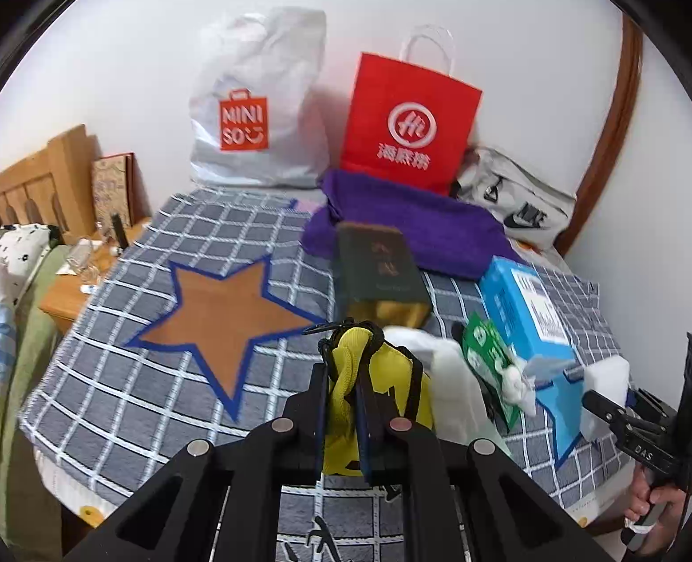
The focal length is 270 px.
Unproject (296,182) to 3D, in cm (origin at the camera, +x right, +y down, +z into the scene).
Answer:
(-8.4, -17.3, 44.9)

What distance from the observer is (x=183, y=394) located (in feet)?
0.60

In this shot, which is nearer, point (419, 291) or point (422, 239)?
point (419, 291)

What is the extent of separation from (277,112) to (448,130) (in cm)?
29.8

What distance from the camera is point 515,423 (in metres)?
0.21

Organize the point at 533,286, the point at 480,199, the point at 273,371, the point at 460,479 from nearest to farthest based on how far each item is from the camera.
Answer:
1. the point at 460,479
2. the point at 273,371
3. the point at 533,286
4. the point at 480,199

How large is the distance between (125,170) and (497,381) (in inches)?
33.84

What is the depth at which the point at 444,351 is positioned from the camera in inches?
7.61

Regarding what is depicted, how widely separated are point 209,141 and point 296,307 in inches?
13.00

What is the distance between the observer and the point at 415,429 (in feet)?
0.24

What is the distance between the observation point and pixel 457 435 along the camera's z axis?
0.14m

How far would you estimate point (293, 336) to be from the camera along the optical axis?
247mm

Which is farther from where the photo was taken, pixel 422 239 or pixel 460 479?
pixel 422 239

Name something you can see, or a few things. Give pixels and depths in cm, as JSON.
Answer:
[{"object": "red paper bag", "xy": [410, 124], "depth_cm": 42.1}, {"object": "yellow pouch", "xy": [393, 370], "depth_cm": 13.6}, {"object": "checked bed cover", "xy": [121, 394], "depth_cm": 15.7}, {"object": "white plastic bag", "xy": [259, 101], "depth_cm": 31.9}]

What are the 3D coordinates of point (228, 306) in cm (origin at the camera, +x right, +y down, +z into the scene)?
(-11.7, 2.4, 25.5)

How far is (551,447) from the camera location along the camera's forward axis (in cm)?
19.8

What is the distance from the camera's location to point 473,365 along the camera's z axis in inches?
7.79

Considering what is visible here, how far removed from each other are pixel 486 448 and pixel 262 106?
1.419 ft
